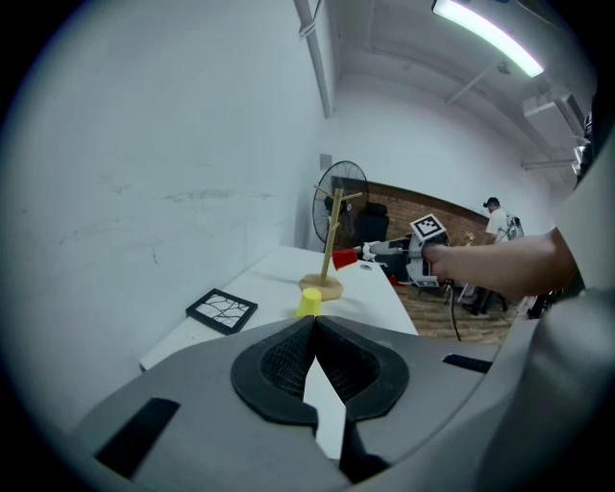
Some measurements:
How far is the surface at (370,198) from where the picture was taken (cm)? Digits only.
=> 202.0
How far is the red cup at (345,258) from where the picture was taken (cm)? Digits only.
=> 47.2
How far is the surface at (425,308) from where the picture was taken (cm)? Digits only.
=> 157.2
